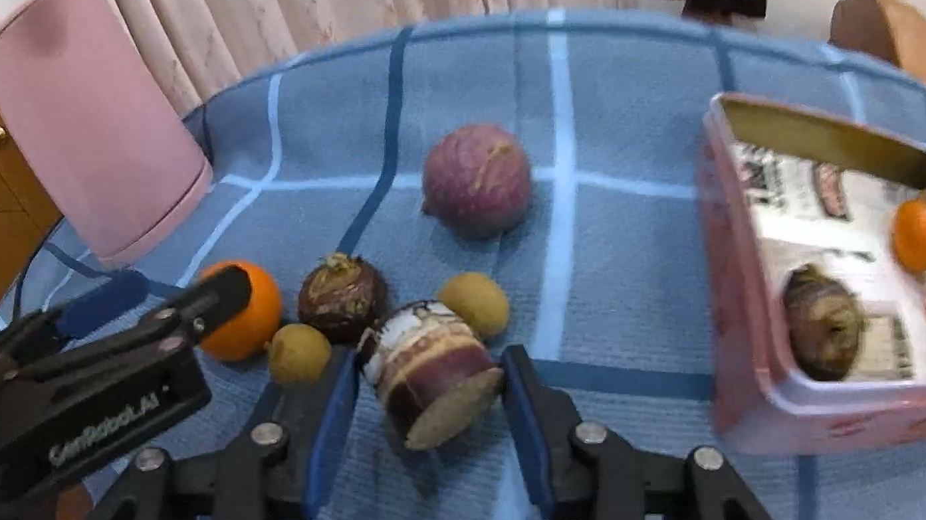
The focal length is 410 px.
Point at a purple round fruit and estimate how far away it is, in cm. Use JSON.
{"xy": [476, 178], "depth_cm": 15.7}
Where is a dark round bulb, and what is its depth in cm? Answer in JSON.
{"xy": [342, 297], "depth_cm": 15.6}
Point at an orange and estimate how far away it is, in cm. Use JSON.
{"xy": [252, 307], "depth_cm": 15.7}
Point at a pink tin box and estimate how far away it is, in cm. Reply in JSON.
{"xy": [743, 396], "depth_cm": 8.4}
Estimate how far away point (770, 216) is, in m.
0.145
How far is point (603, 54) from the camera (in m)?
0.201
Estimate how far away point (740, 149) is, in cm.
16.1
